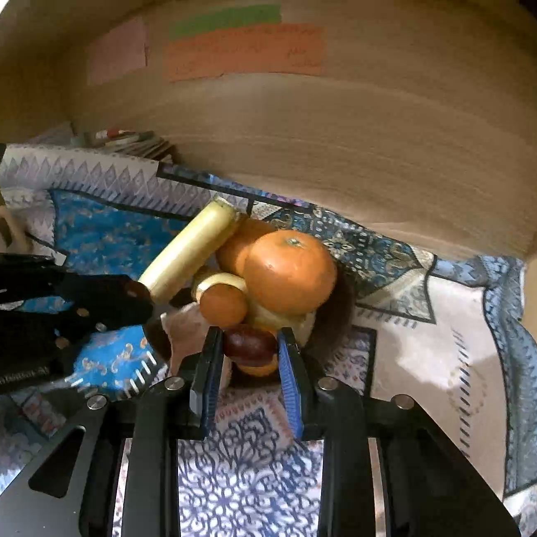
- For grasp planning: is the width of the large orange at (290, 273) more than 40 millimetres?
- Yes
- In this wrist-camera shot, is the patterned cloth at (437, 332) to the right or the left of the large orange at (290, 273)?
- Right
